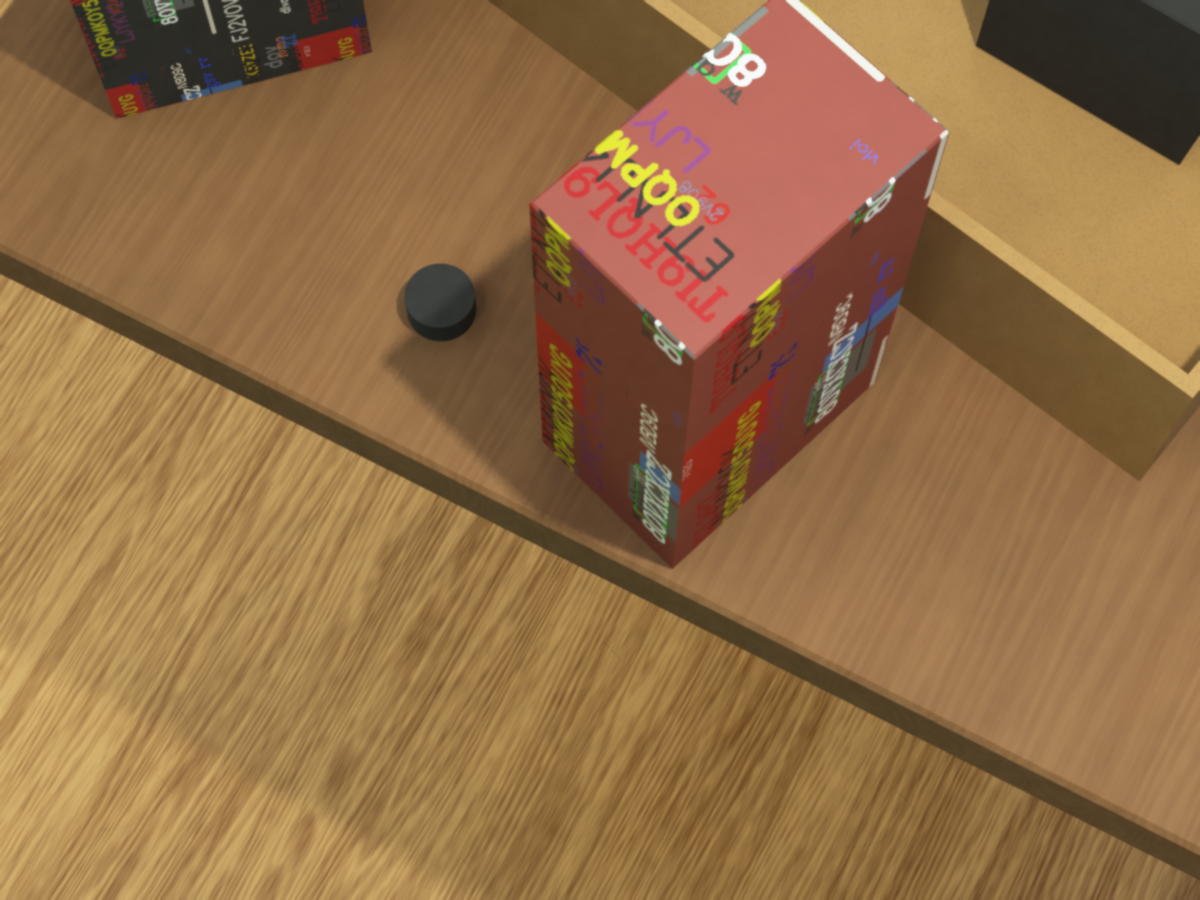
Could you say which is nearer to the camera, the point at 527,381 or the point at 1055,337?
the point at 1055,337

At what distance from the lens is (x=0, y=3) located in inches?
68.11

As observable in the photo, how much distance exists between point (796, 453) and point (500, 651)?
790 mm

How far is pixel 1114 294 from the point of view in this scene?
0.806 m

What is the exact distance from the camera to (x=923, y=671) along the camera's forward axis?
0.761 meters

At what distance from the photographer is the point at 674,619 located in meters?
1.561

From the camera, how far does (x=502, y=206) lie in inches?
32.32

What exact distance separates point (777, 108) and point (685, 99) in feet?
0.083

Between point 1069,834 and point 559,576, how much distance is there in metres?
0.376

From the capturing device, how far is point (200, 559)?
157.5 cm

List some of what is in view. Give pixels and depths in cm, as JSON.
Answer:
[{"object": "box", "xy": [726, 272], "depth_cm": 61.5}]

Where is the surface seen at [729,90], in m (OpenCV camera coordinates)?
(0.035, -0.098, 0.634)

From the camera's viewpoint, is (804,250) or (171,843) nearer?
(804,250)

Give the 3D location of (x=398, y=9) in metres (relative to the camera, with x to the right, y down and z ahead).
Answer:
(-0.074, -0.161, 0.850)

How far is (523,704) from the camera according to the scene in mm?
1540

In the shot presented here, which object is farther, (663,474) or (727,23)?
(727,23)

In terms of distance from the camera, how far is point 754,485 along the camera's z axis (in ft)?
2.536

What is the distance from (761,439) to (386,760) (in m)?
0.844
